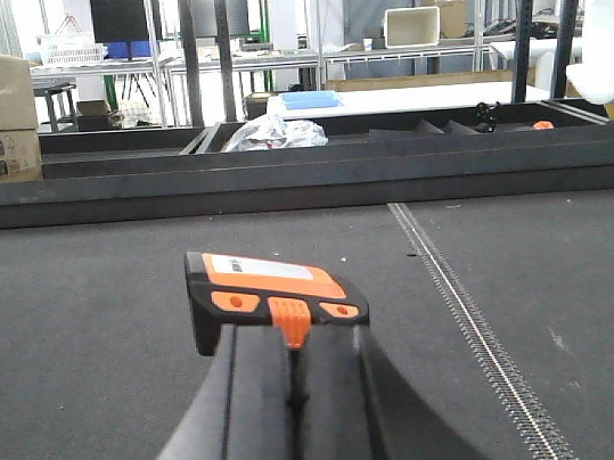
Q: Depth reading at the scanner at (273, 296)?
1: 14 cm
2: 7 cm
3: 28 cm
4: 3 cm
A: 3
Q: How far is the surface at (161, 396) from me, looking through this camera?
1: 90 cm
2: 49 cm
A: 2
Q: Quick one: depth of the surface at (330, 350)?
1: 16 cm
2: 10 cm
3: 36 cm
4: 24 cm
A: 2
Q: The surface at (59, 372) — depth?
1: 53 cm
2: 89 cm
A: 1
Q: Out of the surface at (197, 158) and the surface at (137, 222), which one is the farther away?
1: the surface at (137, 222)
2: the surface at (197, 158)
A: 2
